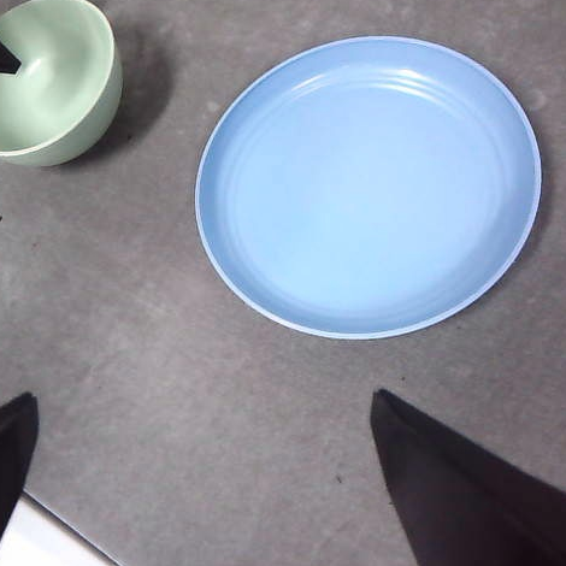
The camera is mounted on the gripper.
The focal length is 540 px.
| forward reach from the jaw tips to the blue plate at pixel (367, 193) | 24.0 cm |
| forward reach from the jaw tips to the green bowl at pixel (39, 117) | 35.5 cm |
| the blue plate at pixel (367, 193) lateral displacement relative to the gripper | 10.4 cm to the right |
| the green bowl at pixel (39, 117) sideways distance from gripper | 13.4 cm to the left |
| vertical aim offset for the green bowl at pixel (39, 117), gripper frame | 3.4 cm up |
